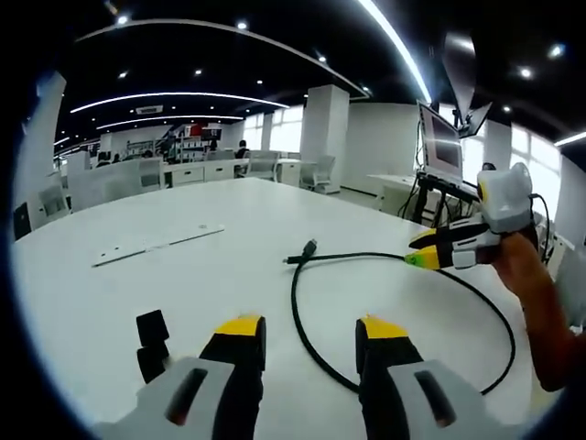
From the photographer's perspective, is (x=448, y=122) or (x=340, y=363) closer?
(x=340, y=363)

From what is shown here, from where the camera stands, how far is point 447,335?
0.146 m

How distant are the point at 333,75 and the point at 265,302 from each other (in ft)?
14.359

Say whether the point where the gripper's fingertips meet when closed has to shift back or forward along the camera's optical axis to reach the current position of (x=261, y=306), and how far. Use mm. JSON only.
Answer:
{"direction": "forward", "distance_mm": 65}

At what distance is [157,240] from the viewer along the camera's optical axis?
0.284 m

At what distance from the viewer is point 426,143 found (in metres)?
0.460

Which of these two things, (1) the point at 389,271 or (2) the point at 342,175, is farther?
(2) the point at 342,175

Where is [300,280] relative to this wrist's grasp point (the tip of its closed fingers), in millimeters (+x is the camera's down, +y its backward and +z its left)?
(19, -115, 5)

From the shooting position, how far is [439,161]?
0.494 m

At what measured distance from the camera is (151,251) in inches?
9.81

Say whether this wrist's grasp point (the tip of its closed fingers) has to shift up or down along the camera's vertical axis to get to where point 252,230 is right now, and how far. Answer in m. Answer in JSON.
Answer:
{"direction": "up", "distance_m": 0.041}

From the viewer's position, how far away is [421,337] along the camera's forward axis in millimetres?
150

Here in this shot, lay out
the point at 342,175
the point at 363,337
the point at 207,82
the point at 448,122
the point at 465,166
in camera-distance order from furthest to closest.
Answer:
the point at 342,175, the point at 207,82, the point at 465,166, the point at 448,122, the point at 363,337

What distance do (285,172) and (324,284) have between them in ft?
9.036

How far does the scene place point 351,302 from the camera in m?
0.206

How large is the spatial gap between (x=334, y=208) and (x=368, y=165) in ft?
14.866

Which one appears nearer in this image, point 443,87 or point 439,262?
point 439,262

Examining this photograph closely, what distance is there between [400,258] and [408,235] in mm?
144

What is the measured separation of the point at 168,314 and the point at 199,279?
0.071 meters

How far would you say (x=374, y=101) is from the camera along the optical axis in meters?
4.064

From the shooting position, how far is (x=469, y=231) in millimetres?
193

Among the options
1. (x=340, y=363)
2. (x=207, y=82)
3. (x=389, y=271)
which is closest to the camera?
(x=340, y=363)

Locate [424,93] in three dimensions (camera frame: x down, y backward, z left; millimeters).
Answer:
(-2536, -2555, -2262)

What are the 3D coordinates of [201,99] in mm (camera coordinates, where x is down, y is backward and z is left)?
(-3799, -4262, 3155)

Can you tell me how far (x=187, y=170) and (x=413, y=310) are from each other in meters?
2.269

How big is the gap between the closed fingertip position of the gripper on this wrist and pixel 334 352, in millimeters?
68

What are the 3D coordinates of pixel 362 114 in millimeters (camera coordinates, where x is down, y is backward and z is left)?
(-2960, -4372, -1466)
